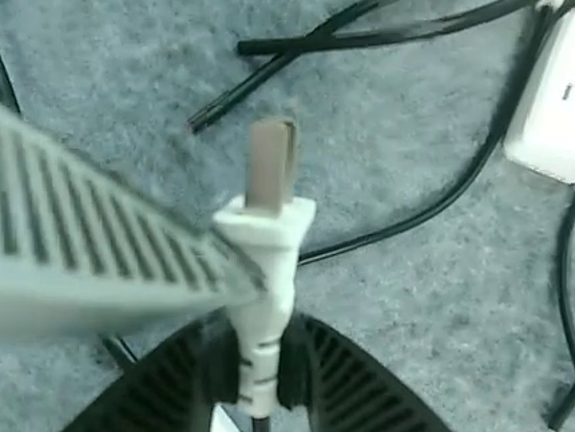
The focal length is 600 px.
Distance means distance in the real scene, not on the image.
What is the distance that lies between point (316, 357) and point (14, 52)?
0.15 m

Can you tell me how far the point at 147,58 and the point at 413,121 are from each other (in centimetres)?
9.0

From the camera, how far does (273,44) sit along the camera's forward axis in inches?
7.56

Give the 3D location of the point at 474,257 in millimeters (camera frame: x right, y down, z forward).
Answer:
(61, 14, 195)

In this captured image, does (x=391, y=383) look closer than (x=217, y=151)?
Yes

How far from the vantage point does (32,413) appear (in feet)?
0.61

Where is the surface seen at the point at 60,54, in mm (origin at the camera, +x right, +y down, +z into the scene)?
(-73, -52, 197)

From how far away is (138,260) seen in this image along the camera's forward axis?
0.07m

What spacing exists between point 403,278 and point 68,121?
0.12 m

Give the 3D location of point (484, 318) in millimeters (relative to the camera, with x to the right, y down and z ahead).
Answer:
(64, 33, 193)

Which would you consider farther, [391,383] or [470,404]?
[470,404]

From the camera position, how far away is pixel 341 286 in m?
0.19

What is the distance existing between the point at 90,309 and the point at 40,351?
0.456 ft

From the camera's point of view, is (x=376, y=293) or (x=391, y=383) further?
(x=376, y=293)

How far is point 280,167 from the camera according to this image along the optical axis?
8.5 cm

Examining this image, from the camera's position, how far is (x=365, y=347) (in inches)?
7.52

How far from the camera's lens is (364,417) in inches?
3.78

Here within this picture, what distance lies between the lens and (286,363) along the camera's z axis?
118 millimetres

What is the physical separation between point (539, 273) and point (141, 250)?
0.16m

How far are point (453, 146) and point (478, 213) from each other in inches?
0.93

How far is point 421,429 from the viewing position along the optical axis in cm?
9.2
